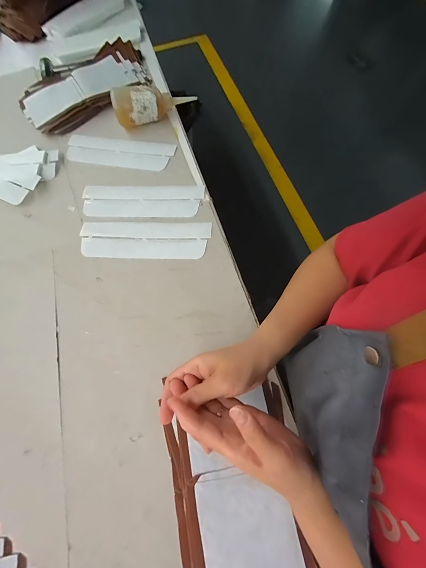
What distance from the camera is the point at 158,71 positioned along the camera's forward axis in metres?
0.602

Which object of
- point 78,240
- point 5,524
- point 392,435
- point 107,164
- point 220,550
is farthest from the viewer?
point 107,164

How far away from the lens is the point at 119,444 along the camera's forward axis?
320mm

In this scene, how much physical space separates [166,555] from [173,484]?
0.070 metres

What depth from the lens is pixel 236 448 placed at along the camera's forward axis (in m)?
0.209

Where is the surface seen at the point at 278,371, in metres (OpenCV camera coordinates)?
(0.090, 0.120, 0.334)

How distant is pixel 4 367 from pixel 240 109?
6.932 feet

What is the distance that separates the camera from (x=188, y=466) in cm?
29.8

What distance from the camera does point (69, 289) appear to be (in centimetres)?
39.8

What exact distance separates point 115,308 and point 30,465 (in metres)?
0.226

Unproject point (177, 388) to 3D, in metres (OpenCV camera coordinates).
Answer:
(-0.036, 0.109, 0.251)

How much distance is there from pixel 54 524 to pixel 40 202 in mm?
497

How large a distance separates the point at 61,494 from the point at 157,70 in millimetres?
849

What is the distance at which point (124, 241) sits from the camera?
423 mm

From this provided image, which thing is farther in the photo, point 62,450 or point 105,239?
point 105,239

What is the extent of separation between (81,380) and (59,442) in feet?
0.260

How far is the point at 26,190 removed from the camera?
0.462 m

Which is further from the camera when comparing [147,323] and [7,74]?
[7,74]

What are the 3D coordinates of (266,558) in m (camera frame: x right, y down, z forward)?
(0.059, 0.301, 0.266)

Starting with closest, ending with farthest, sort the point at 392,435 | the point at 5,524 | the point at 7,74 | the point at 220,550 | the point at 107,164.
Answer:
1. the point at 392,435
2. the point at 220,550
3. the point at 5,524
4. the point at 107,164
5. the point at 7,74

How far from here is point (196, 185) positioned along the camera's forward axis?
1.497 feet

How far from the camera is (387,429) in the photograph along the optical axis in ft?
0.567

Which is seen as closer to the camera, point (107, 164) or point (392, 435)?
point (392, 435)
